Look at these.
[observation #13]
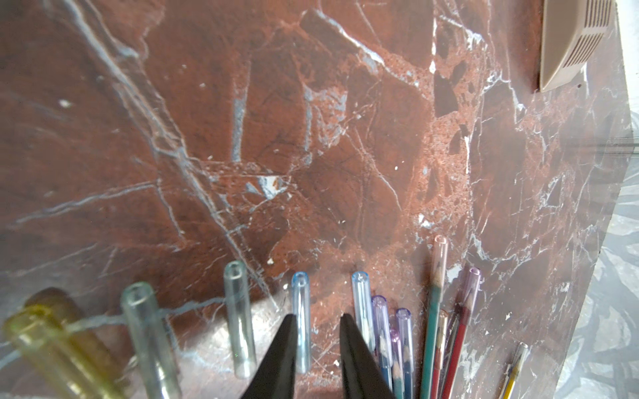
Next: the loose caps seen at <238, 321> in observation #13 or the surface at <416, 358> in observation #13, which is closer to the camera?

The loose caps seen at <238, 321> in observation #13.

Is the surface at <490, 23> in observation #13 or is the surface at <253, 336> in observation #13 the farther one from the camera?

The surface at <490, 23> in observation #13.

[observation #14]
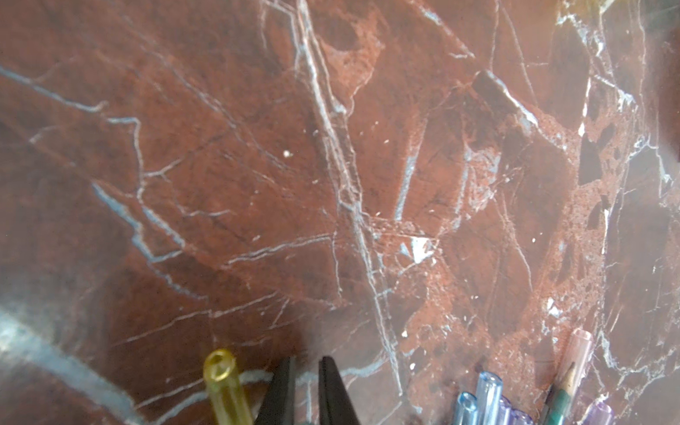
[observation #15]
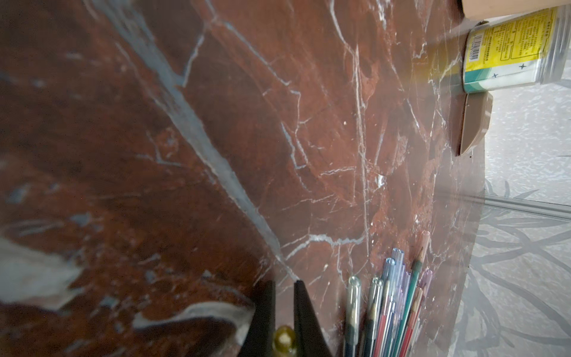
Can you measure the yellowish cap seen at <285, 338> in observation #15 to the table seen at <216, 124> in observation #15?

0.076 m.

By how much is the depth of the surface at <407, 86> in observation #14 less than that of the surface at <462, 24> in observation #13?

0.038 m.

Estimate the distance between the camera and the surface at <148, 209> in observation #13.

0.077 m.

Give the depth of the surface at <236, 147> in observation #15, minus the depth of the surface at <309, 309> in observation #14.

-0.021 m.

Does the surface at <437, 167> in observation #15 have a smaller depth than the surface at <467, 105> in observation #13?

No.

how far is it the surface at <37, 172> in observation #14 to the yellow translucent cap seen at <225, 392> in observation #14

0.069 m.

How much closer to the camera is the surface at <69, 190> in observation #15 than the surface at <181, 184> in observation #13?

0.032 m.

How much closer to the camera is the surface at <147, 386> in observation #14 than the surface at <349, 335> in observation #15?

0.073 m.

